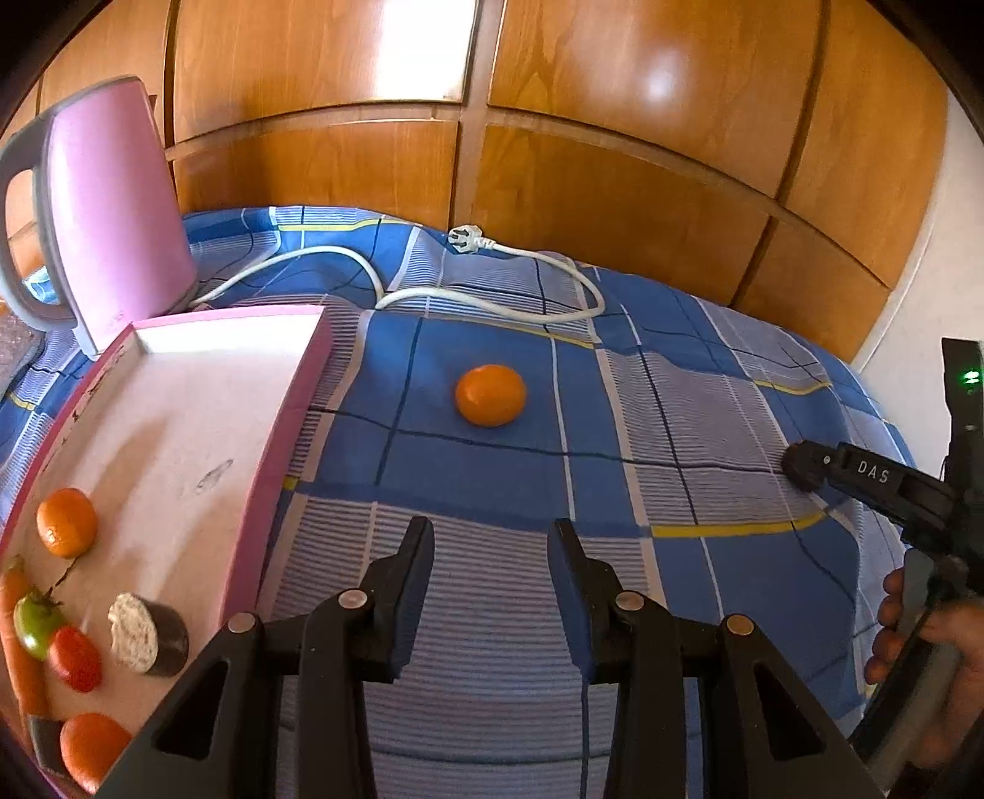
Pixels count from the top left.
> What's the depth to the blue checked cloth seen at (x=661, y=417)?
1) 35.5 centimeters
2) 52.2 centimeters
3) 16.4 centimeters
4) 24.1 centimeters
4
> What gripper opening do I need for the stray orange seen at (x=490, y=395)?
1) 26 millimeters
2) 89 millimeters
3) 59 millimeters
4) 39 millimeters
4
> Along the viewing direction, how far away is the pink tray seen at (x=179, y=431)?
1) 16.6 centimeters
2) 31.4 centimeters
1
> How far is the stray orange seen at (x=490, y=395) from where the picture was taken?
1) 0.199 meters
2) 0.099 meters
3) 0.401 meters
1
